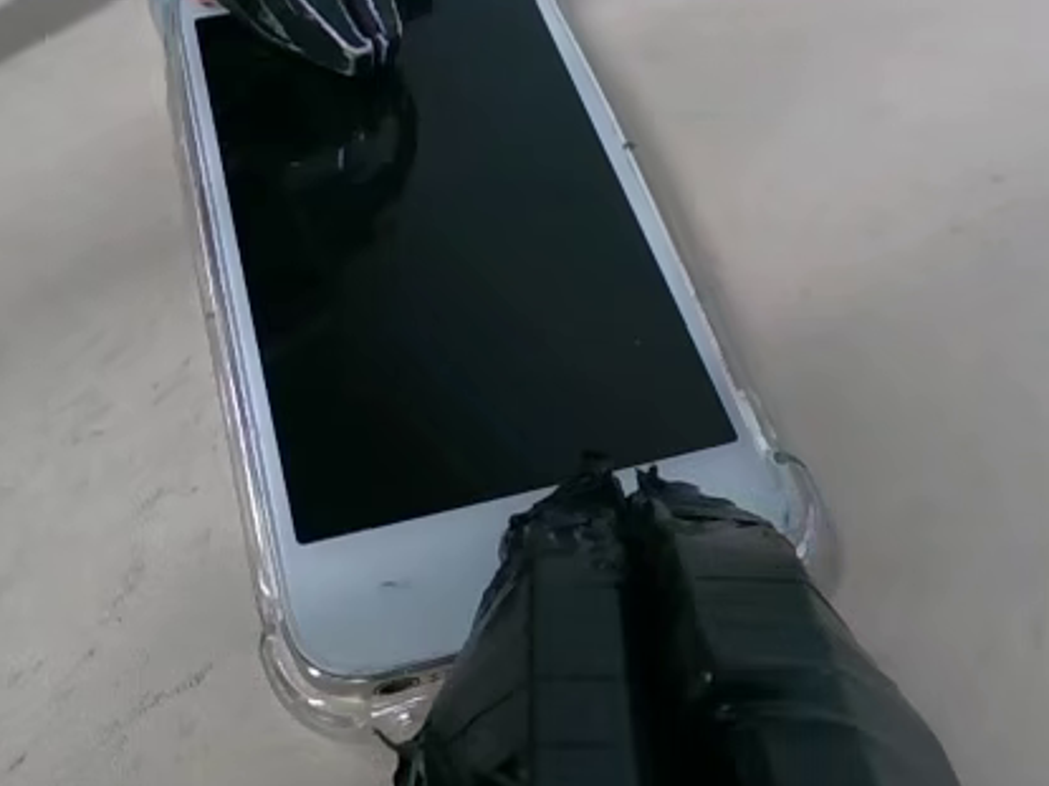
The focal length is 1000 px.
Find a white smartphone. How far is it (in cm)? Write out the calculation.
Position in the image: (468, 200)
Opposite edges: (222, 389), (648, 197)
Span in pixels = sqrt((648 - 222)^2 + (389 - 197)^2) = 467 px
Real span ≈ 5.7 cm
Distance from the camera = focal length * real span / span in pixels = 1000 * 5.7 / 467 = 12.2 cm
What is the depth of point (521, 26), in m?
0.140
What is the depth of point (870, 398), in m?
0.114
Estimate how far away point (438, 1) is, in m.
0.142
